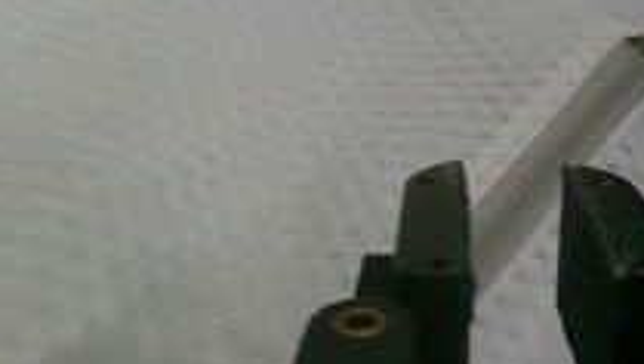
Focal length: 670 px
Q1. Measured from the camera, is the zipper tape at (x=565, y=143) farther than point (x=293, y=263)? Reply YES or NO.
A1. YES

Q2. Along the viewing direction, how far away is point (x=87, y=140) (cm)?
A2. The depth is 17.4 cm.

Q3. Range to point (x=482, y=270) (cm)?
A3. Looks like 16.8 cm.

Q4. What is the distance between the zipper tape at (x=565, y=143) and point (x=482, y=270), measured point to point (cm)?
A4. About 5.7 cm apart.

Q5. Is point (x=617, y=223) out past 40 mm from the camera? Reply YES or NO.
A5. YES

